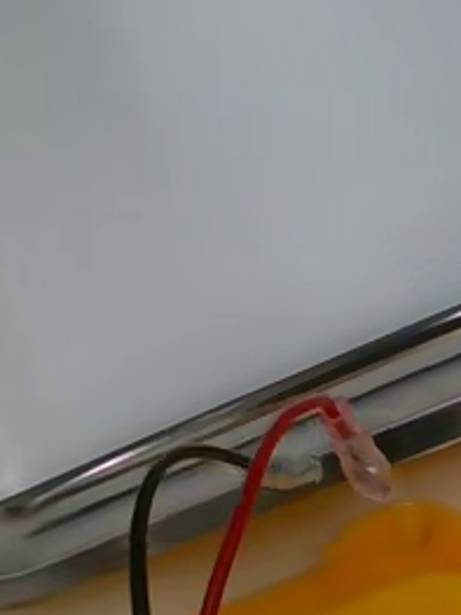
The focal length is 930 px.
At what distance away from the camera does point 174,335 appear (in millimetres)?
260

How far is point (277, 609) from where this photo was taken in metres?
0.250

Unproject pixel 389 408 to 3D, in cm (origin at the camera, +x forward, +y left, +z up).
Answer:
(23.7, -4.0, -2.6)

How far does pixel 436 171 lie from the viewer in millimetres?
248

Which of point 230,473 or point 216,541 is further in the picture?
point 216,541

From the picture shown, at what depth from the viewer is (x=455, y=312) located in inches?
9.90

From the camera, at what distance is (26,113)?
254 mm

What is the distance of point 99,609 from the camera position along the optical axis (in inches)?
10.97

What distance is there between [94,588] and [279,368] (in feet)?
0.298

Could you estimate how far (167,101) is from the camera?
250 millimetres

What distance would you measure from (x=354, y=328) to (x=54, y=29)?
11.3 centimetres

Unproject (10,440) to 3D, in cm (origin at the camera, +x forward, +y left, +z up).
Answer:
(26.7, 6.5, -4.0)

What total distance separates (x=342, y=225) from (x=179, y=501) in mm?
86

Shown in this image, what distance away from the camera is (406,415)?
23.0 centimetres

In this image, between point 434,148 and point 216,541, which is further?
point 216,541

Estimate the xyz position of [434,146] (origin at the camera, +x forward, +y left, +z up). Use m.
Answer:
(0.247, -0.053, 0.041)

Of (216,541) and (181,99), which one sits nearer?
(181,99)

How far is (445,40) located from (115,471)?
14.6 centimetres

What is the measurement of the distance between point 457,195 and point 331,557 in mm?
106

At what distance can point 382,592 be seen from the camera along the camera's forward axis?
7.95 inches

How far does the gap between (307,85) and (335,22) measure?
0.017m
